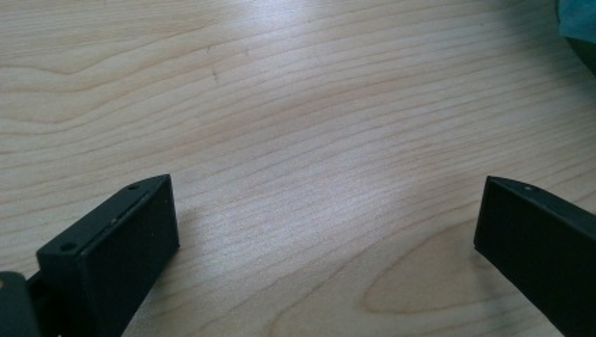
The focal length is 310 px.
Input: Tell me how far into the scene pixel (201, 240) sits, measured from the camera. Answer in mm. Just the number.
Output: 99
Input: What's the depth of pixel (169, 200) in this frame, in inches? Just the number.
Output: 3.2
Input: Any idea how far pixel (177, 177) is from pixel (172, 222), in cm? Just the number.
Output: 3.0
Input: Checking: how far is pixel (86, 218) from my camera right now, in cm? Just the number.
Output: 6.2
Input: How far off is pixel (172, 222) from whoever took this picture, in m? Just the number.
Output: 0.082
